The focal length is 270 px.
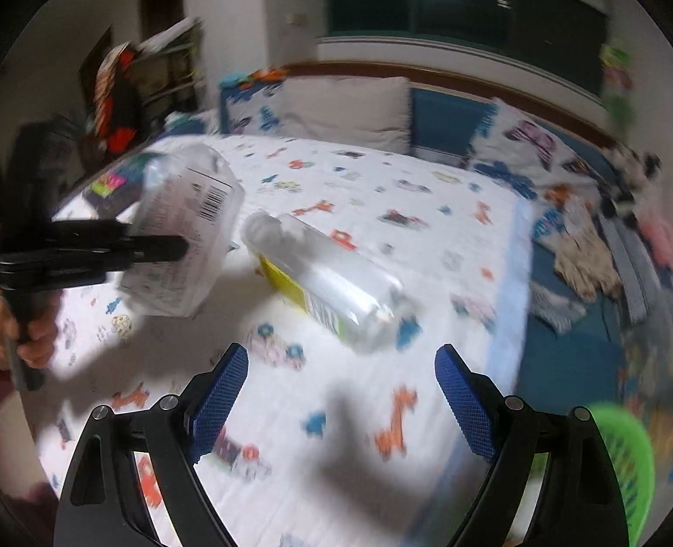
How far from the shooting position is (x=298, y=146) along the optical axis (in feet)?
1.589

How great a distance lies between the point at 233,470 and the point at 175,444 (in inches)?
4.73

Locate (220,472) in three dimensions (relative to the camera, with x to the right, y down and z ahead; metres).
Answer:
(-0.079, 0.133, 0.131)

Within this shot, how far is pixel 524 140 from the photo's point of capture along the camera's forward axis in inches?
28.25

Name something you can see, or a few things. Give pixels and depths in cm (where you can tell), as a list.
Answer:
- sheet (383, 264)
- packet (201, 244): 18.5 cm
- clear plastic bottle (330, 281)

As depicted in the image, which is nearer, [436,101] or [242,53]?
[436,101]

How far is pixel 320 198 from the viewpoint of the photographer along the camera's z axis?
0.344m

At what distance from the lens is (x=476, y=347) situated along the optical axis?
0.189 metres

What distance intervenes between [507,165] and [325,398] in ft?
3.294

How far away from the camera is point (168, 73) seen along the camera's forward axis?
138.3cm

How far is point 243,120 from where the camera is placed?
48.81 inches

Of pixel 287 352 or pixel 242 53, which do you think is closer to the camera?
pixel 287 352

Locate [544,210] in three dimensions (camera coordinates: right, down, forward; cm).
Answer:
(71.7, -21.8, 70.6)

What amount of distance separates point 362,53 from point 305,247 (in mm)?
1946

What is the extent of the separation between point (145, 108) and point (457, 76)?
1795 millimetres

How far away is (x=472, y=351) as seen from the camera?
18.7cm

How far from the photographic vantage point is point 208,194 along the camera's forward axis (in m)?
0.175

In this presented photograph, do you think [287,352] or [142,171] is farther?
[142,171]
